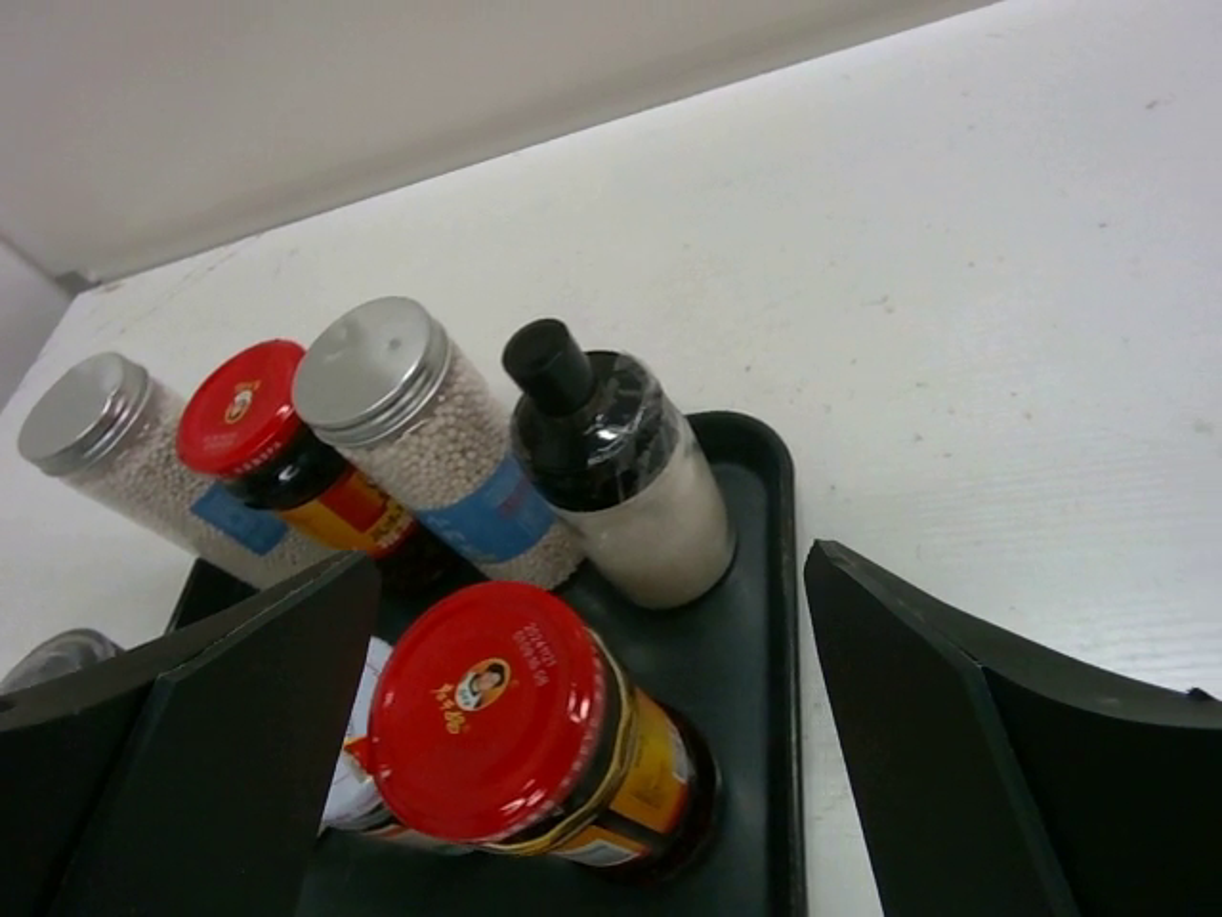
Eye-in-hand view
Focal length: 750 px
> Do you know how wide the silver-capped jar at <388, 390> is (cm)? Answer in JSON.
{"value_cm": 5.2}
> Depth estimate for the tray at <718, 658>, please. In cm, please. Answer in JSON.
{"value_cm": 31.5}
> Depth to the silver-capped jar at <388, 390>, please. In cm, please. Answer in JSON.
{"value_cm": 24.8}
